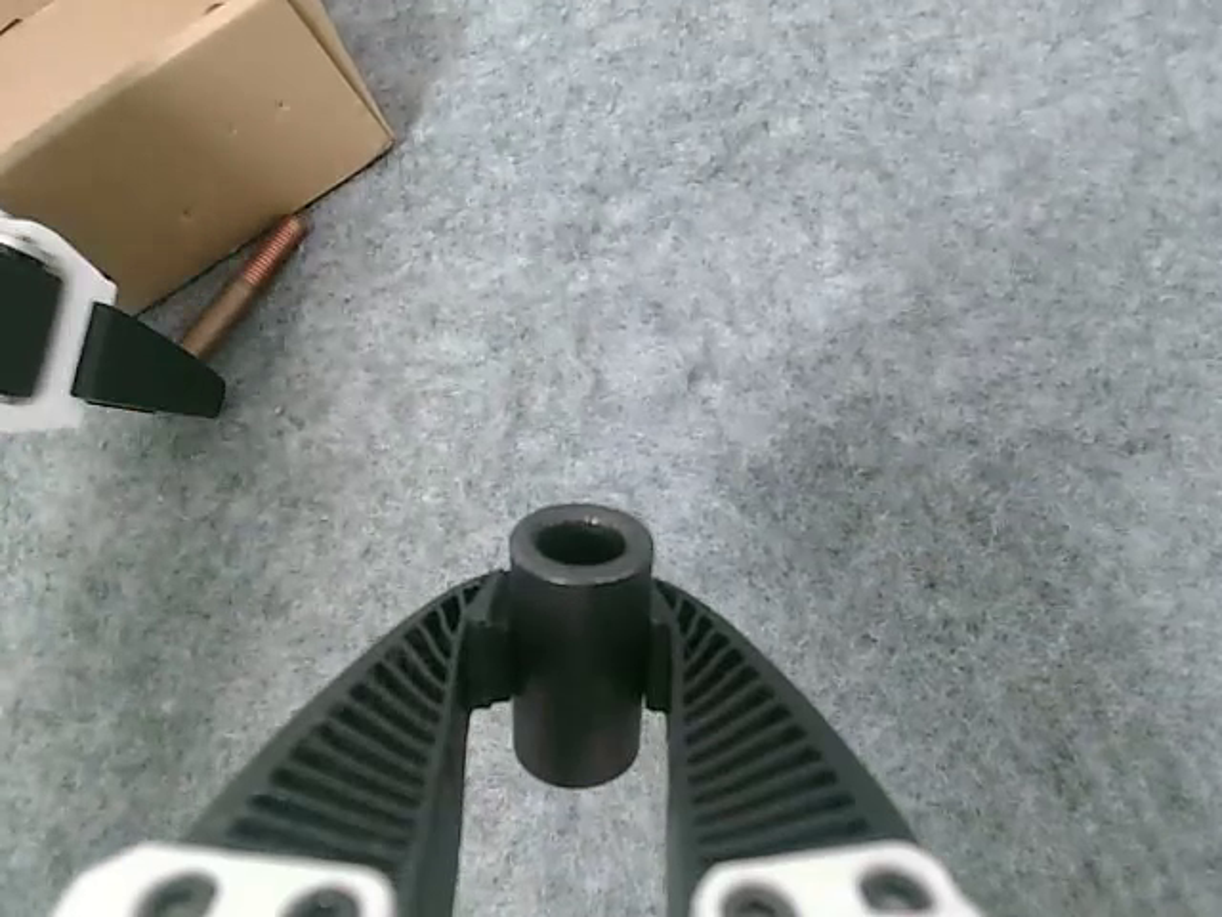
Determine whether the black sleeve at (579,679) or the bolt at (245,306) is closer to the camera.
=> The black sleeve
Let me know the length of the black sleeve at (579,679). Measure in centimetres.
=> 4.2 cm
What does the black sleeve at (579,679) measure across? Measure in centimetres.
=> 2.6 cm
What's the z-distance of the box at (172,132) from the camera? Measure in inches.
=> 9.6 in
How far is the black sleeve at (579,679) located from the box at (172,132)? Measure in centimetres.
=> 21.5 cm
